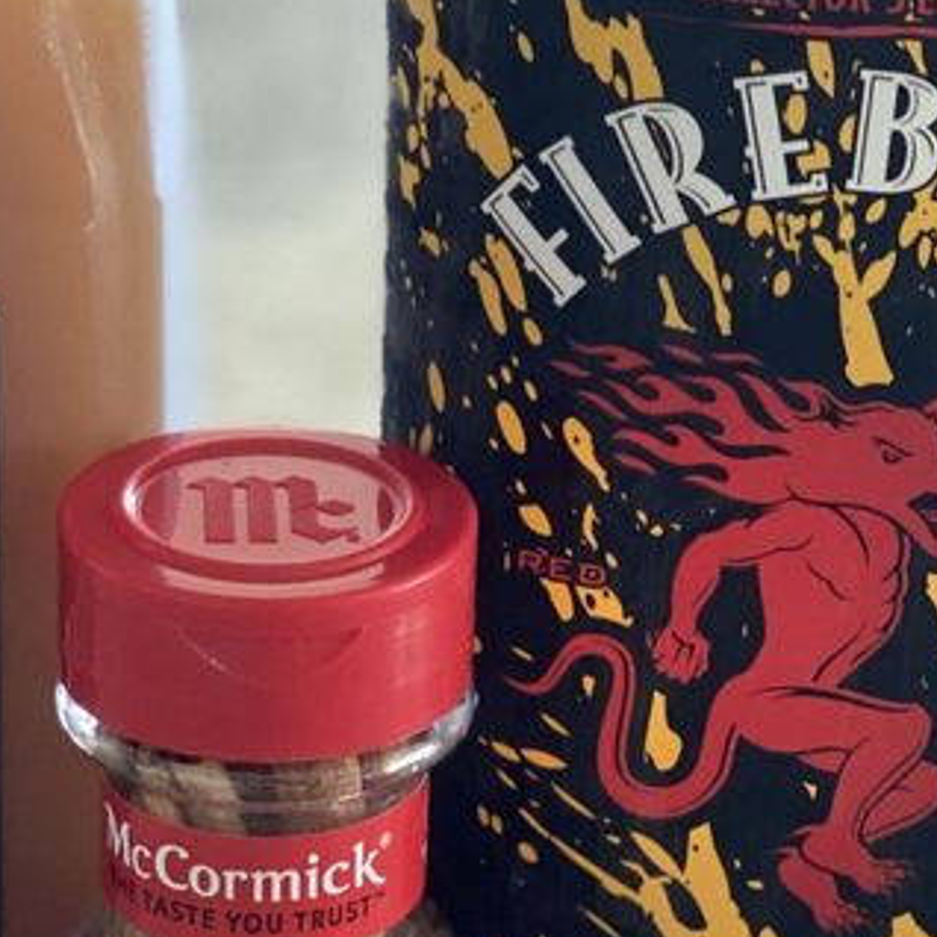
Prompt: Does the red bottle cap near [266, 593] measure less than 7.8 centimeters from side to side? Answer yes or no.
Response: Yes

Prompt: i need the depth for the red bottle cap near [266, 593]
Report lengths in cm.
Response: 53.3 centimeters

